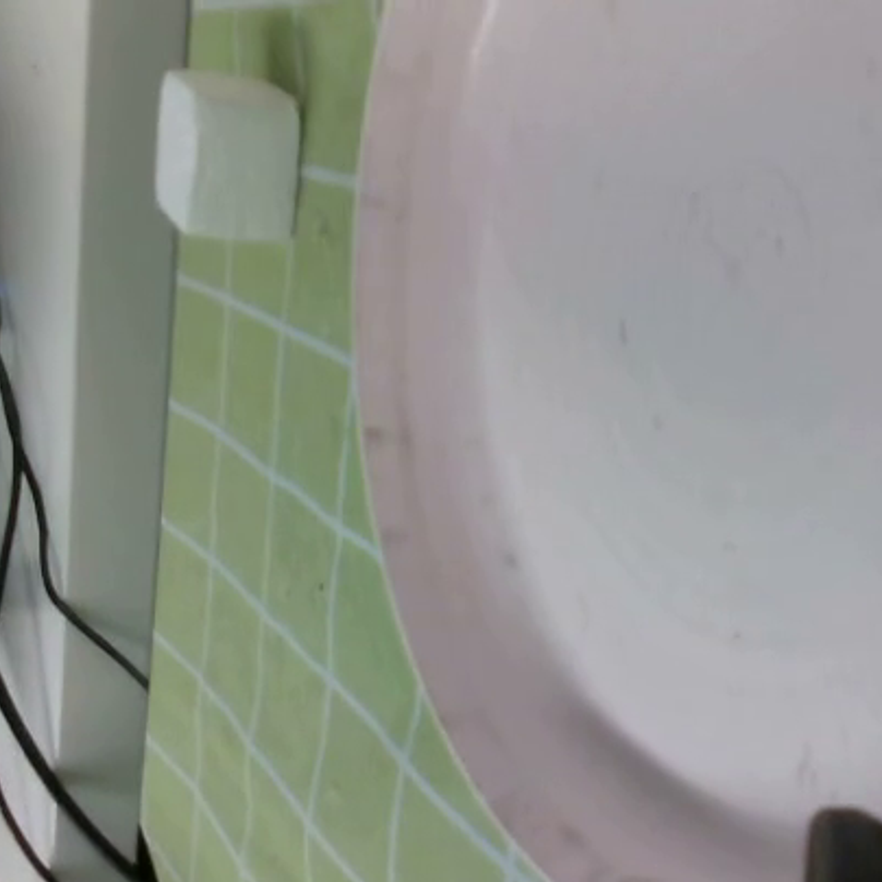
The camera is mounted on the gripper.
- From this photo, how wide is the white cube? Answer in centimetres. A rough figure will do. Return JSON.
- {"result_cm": 3}
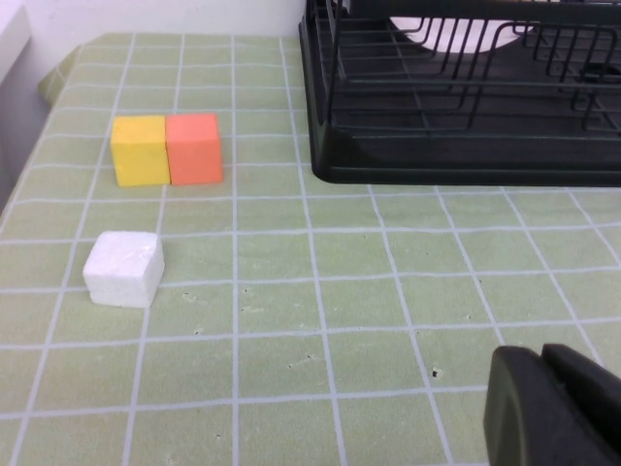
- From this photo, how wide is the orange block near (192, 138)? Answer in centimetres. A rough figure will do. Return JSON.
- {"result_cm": 4}
